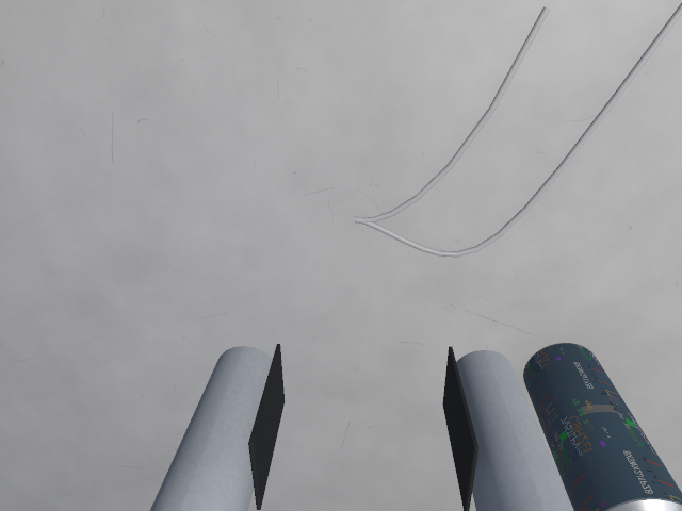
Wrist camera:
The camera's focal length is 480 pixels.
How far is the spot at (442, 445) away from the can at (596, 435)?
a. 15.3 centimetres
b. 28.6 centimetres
a. 15.3 centimetres
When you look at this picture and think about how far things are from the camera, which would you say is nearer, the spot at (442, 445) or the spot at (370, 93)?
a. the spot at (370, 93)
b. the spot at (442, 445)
a. the spot at (370, 93)
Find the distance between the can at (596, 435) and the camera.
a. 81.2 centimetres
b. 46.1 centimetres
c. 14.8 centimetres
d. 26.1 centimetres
d. 26.1 centimetres
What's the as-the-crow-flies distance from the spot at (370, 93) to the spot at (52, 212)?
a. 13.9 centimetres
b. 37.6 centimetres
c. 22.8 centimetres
c. 22.8 centimetres
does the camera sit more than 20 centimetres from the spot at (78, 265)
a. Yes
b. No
a. Yes
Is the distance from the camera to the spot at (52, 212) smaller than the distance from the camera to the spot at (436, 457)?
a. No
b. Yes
b. Yes
